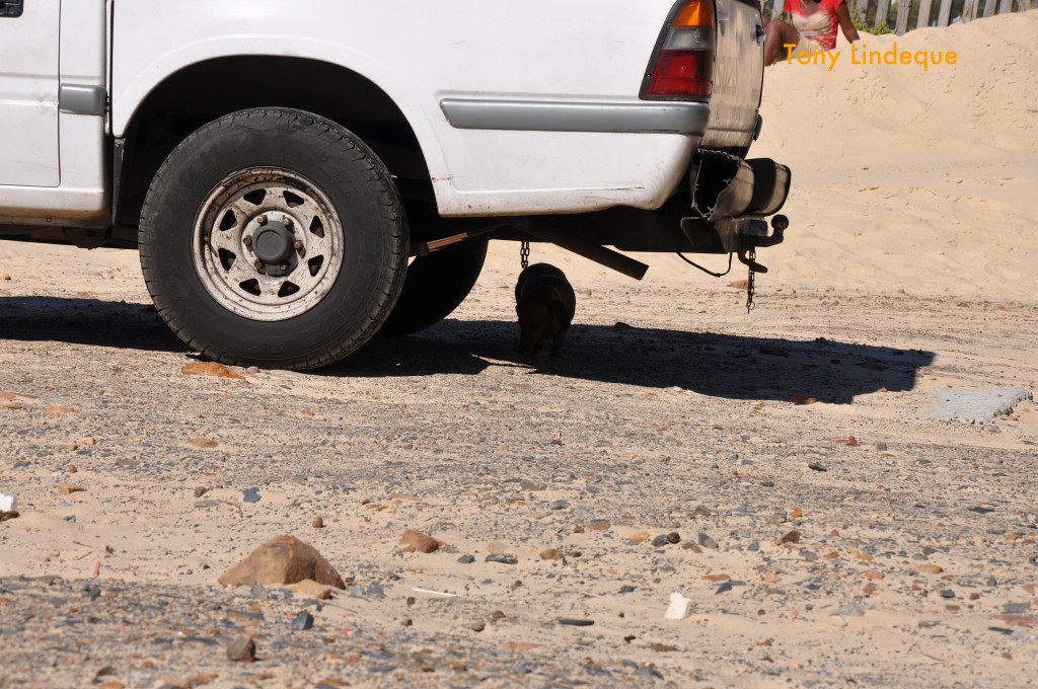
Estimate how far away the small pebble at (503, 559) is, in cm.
657.0
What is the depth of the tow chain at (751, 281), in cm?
1207.8
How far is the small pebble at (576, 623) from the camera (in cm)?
573.8
